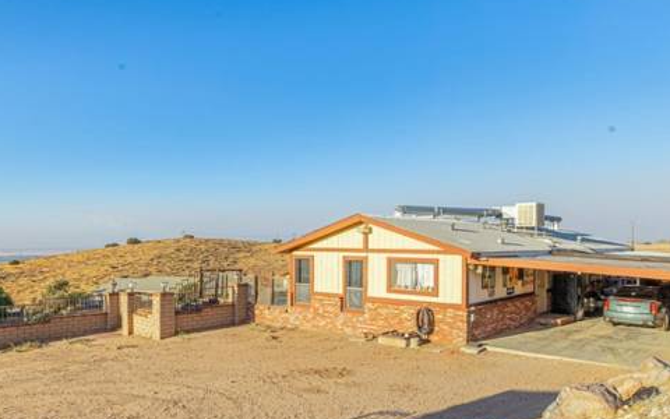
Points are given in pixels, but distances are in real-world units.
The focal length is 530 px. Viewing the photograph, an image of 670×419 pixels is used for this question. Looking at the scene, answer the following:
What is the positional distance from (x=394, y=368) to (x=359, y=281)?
15.8 feet

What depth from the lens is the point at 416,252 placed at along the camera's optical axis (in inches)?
624

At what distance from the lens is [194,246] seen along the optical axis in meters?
52.0

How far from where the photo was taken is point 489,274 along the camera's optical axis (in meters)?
15.8

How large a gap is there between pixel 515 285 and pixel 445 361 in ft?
17.4

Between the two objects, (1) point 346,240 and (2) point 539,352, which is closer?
(2) point 539,352

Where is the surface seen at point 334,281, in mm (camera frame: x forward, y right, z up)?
(17821, 15, -2464)

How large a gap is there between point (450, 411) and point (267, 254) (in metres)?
39.4

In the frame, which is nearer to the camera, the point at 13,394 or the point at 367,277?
the point at 13,394

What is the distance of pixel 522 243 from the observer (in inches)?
740

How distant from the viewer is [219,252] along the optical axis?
4929cm

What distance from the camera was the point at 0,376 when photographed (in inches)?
503

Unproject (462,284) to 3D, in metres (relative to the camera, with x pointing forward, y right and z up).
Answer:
(14.91, 3.68, -2.17)

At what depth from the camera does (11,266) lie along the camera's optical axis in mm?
49134

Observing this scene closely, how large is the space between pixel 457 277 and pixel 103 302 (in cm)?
1224

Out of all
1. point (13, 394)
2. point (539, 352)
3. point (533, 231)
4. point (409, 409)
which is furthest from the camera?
point (533, 231)

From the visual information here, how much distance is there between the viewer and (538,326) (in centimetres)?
1714

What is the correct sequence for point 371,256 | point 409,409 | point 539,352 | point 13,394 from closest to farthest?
1. point 409,409
2. point 13,394
3. point 539,352
4. point 371,256

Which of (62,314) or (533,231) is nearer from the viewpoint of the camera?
(62,314)

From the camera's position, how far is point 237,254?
4796 centimetres

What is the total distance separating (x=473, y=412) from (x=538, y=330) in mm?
8539

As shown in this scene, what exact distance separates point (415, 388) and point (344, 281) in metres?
7.08

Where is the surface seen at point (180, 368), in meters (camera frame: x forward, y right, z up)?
(13.12, -3.74, -3.91)
